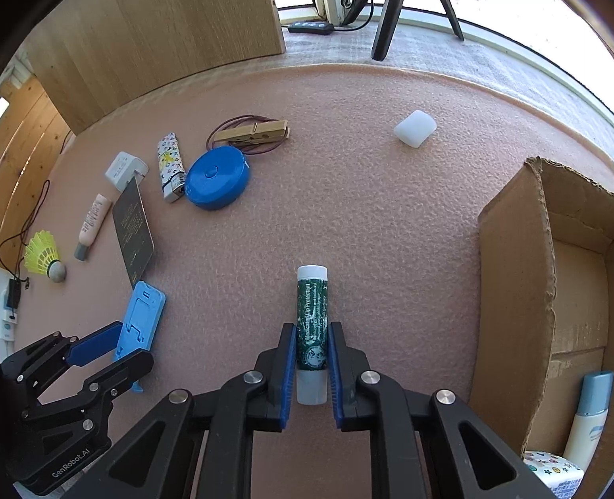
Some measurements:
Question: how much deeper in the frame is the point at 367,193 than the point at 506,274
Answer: 6.1 centimeters.

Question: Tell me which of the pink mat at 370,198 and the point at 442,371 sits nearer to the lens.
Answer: The point at 442,371 is closer.

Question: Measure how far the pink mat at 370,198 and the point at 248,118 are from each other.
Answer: Straight line: 12.7 centimeters.

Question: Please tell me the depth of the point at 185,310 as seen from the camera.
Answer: Close to 14.3 centimeters.

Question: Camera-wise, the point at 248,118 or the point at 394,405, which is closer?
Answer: The point at 394,405, I think.

